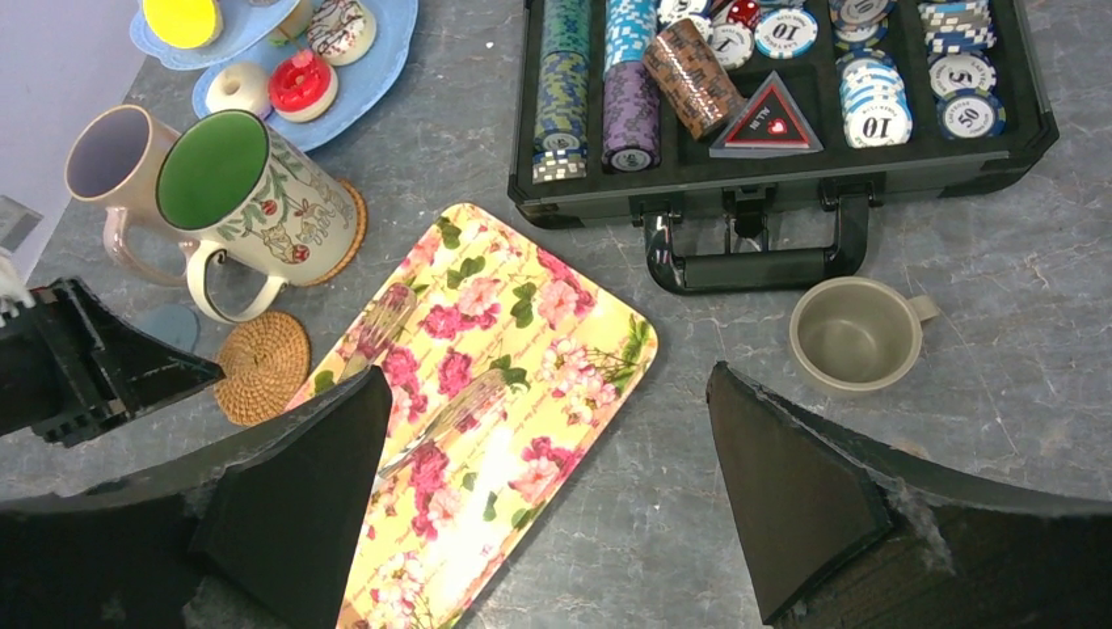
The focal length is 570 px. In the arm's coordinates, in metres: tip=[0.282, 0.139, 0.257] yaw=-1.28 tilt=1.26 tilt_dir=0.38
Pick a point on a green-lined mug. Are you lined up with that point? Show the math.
Green-lined mug: pixel (248, 197)
Where the gripper would land if it went straight down: (654, 467)
Offset right in the image: about -0.255 m
Offset up in the image: about 0.178 m
Image right, in the arm's axes = (cos(yaw), sin(yaw)) = (cos(-1.28), sin(-1.28)) = (0.287, -0.958)
Image up, in the arm's axes = (-sin(yaw), cos(yaw)) = (0.958, 0.287)
Move = offset right * image right + offset up * image up = -0.255 * (0.287, -0.958) + 0.178 * (0.958, 0.287) = (0.097, 0.295) m
New position = tip + move = (0.282, 0.139) + (0.097, 0.295) = (0.379, 0.434) m
Length of the move = sqrt(0.097^2 + 0.295^2) = 0.311 m
Lined up (within 0.02 m)? 0.311 >= 0.02, so no
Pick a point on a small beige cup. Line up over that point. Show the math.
Small beige cup: pixel (855, 328)
Where the gripper would land if it went straight down: (654, 467)
Offset right in the image: about 0.133 m
Offset up in the image: about 0.080 m
Image right, in the arm's axes = (cos(yaw), sin(yaw)) = (cos(-1.28), sin(-1.28)) = (0.287, -0.958)
Image up, in the arm's axes = (-sin(yaw), cos(yaw)) = (0.958, 0.287)
Move = offset right * image right + offset up * image up = 0.133 * (0.287, -0.958) + 0.080 * (0.958, 0.287) = (0.115, -0.104) m
New position = tip + move = (0.282, 0.139) + (0.115, -0.104) = (0.397, 0.035) m
Length of the move = sqrt(0.115^2 + (-0.104)^2) = 0.155 m
Lined up before moving (within 0.02 m)? 0.155 >= 0.02, so no
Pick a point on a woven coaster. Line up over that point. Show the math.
Woven coaster: pixel (264, 357)
Where the gripper would land if it went straight down: (654, 467)
Offset right in the image: about -0.324 m
Offset up in the image: about 0.100 m
Image right, in the arm's axes = (cos(yaw), sin(yaw)) = (cos(-1.28), sin(-1.28)) = (0.287, -0.958)
Image up, in the arm's axes = (-sin(yaw), cos(yaw)) = (0.958, 0.287)
Move = offset right * image right + offset up * image up = -0.324 * (0.287, -0.958) + 0.100 * (0.958, 0.287) = (0.003, 0.339) m
New position = tip + move = (0.282, 0.139) + (0.003, 0.339) = (0.285, 0.478) m
Length of the move = sqrt(0.003^2 + 0.339^2) = 0.339 m
Lined up before moving (within 0.02 m)? 0.339 >= 0.02, so no
